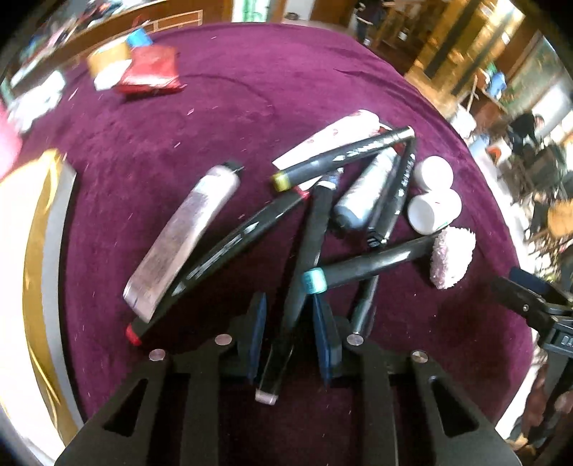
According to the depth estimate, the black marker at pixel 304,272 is 119 millimeters from the camera.
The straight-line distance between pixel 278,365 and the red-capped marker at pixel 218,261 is 66 millimeters.
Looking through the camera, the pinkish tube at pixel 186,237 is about 117 millimeters away.
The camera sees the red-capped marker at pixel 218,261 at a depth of 119 millimeters.
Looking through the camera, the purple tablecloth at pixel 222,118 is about 176 millimeters away.
